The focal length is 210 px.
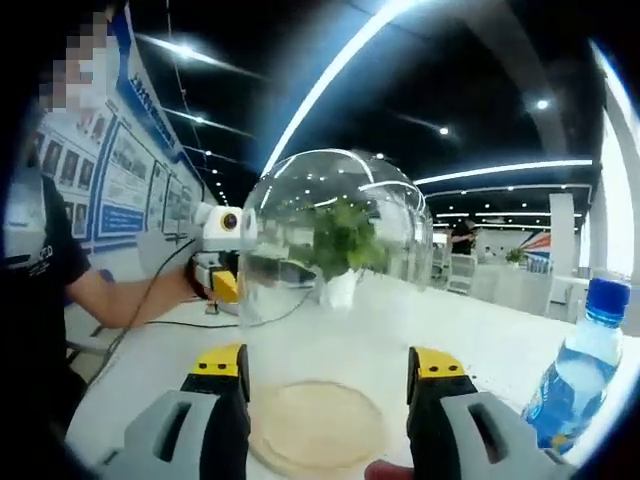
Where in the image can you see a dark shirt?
(40, 300)

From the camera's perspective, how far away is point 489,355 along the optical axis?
309mm

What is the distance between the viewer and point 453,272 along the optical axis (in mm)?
2503

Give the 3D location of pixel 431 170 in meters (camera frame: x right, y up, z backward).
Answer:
(2.036, 1.485, -3.644)

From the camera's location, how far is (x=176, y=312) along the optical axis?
413mm

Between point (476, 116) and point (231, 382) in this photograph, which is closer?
point (231, 382)

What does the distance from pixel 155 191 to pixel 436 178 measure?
5.129 m

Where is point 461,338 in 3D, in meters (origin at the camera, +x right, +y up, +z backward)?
(0.330, -0.230, -0.413)

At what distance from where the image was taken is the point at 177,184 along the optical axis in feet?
10.684

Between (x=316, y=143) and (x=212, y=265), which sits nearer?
(x=212, y=265)

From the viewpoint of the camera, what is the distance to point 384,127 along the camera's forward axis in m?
2.795

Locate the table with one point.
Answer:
(150,344)

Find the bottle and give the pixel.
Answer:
(579, 375)

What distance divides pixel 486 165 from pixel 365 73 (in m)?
2.677

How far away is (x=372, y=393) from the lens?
0.745ft

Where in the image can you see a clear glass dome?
(335, 235)

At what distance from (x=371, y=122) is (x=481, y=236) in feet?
11.464

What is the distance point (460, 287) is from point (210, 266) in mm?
2903

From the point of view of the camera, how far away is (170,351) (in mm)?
257

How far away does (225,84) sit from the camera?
1975 millimetres

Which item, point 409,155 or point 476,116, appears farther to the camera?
point 409,155
